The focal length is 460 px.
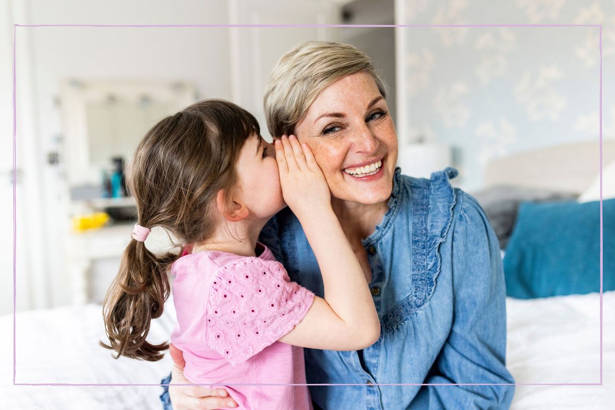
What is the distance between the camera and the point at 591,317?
1.19 metres

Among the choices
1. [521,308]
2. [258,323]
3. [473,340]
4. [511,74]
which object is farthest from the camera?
[511,74]

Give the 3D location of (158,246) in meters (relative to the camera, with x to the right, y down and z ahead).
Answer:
(-0.22, 0.06, 0.68)

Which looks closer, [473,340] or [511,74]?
[473,340]

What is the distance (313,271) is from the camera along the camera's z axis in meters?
0.75

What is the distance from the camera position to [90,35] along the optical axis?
1.12 m

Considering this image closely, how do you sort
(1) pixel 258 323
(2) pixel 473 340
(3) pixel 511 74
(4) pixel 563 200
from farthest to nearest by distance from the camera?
1. (3) pixel 511 74
2. (4) pixel 563 200
3. (2) pixel 473 340
4. (1) pixel 258 323

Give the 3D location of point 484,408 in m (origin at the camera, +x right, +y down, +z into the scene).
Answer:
(0.29, 0.34, 0.75)

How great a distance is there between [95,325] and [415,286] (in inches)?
32.9

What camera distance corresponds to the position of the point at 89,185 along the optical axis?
138 centimetres

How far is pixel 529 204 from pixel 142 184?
1.44 meters

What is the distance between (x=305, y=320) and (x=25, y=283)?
2.75 ft

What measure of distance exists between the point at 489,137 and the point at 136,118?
1.58 meters

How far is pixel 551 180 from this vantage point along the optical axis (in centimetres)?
201

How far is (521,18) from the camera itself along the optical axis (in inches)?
78.2

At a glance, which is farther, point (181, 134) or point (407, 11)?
point (407, 11)

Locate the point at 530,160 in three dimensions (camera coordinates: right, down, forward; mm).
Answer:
(1001, -198, 2051)

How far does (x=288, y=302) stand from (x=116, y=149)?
153cm

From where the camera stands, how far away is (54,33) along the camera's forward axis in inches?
44.9

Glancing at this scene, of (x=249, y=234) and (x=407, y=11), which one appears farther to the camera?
(x=407, y=11)

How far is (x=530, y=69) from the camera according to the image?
2.02 meters

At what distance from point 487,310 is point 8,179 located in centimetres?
113

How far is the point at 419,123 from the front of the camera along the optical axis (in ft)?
8.09
